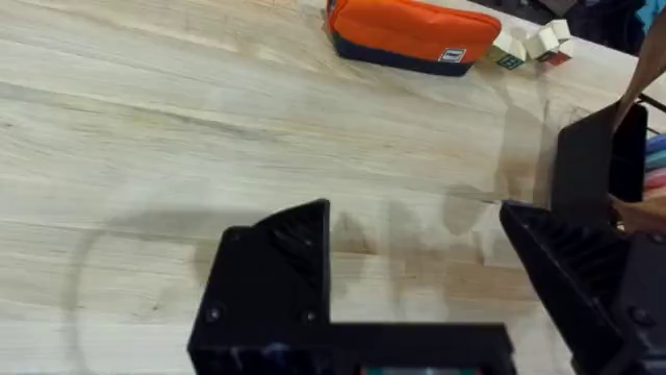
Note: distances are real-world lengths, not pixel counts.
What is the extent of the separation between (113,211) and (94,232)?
27 millimetres

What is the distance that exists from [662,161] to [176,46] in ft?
2.128

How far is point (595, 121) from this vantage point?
0.507 metres

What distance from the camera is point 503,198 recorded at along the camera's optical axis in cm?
55.9

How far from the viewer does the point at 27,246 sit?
366 millimetres

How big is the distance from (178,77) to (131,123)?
0.075 m

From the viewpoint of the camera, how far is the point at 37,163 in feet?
1.247

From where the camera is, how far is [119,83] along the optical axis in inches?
16.40

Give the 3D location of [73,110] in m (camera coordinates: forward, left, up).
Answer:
(0.398, 0.269, 0.084)

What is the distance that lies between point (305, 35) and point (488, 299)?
17.10 inches

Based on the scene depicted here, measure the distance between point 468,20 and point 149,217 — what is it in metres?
0.441

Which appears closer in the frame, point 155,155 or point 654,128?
point 155,155

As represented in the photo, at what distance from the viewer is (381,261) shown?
48.1 cm

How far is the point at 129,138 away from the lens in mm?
411

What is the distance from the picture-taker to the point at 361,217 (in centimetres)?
48.3

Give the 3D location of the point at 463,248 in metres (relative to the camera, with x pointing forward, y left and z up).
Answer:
(0.524, -0.185, -0.079)

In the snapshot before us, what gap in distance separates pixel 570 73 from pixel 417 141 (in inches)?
13.44

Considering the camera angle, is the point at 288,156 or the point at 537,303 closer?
the point at 288,156

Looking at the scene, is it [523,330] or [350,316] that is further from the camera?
[523,330]

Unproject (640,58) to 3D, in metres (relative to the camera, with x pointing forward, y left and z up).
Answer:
(0.461, -0.378, 0.161)

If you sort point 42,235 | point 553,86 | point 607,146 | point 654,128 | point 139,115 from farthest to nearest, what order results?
point 654,128
point 553,86
point 607,146
point 139,115
point 42,235

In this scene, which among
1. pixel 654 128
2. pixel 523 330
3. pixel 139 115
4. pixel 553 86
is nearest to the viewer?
pixel 139 115

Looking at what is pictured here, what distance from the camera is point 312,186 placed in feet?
1.537
